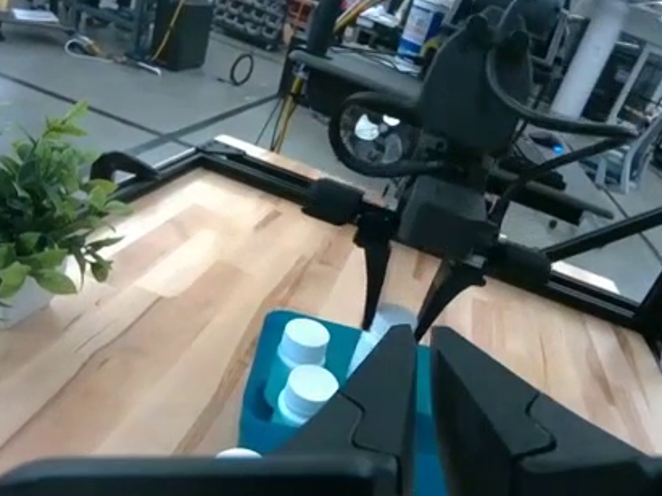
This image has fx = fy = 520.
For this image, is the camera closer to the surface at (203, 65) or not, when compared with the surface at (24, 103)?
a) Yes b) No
b) No
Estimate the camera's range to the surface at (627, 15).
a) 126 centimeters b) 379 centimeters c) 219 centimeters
b) 379 centimeters
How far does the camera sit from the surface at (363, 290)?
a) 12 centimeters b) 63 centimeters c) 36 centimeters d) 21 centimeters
b) 63 centimeters
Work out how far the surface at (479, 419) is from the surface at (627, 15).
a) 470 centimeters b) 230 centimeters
a) 470 centimeters
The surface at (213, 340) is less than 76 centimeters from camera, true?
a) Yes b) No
a) Yes
